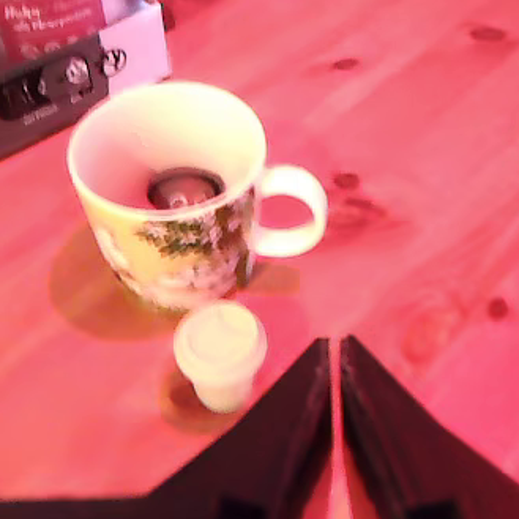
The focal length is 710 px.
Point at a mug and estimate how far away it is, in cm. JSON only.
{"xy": [182, 257], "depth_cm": 29.8}
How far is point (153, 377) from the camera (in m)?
0.32
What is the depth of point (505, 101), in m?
0.46
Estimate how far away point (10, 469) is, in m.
0.29
